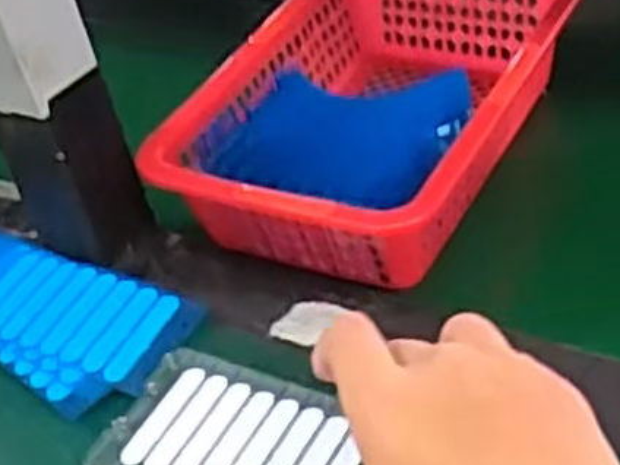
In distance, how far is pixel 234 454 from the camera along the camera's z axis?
16.93 inches

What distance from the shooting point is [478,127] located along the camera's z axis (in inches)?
18.99

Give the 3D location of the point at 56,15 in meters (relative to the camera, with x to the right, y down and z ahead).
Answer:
(-0.109, -0.094, 0.469)

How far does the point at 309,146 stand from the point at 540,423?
226 millimetres

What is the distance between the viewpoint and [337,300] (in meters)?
0.50

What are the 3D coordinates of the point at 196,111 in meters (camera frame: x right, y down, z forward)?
(-0.056, -0.060, 0.540)

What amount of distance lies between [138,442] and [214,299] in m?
0.09

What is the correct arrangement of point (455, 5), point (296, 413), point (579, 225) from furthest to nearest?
point (455, 5) > point (579, 225) > point (296, 413)

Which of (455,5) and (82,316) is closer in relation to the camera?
(82,316)

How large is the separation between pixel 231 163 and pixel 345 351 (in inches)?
6.33

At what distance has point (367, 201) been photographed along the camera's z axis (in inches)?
18.60

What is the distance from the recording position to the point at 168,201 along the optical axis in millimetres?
543

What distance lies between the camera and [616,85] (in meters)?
0.59

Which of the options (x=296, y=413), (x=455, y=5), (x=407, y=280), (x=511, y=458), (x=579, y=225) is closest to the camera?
(x=511, y=458)

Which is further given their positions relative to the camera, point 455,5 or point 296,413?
point 455,5

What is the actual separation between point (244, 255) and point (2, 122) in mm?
129

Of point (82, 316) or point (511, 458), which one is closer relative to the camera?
point (511, 458)

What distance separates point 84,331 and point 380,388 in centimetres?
19.7

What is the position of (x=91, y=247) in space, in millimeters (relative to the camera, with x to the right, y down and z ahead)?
(-105, 7, 523)

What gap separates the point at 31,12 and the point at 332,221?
0.15 meters

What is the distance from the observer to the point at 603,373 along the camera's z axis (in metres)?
0.43

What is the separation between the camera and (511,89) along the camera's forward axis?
502mm

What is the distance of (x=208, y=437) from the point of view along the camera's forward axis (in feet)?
1.44
